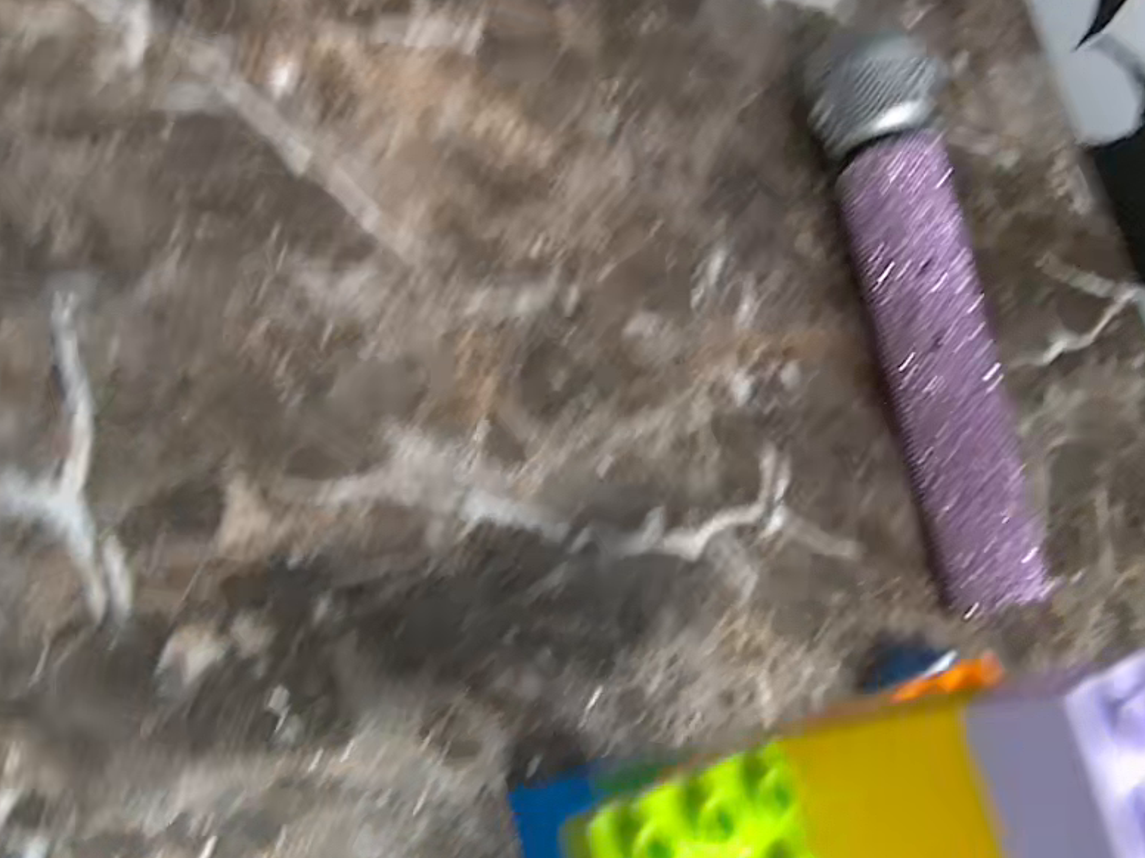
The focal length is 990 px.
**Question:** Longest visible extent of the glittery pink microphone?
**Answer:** 0.226 m

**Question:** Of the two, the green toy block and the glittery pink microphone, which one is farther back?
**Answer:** The glittery pink microphone

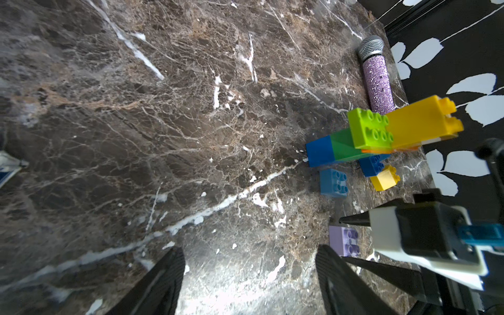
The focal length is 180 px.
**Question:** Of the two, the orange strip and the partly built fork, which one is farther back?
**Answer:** The partly built fork

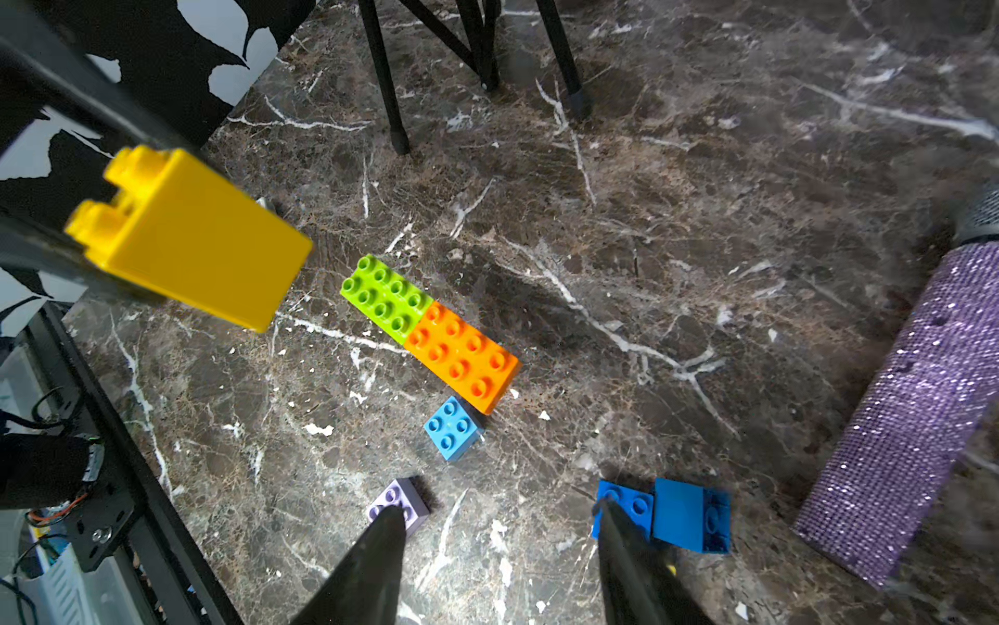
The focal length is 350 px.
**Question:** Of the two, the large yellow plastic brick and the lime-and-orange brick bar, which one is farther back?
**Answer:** The lime-and-orange brick bar

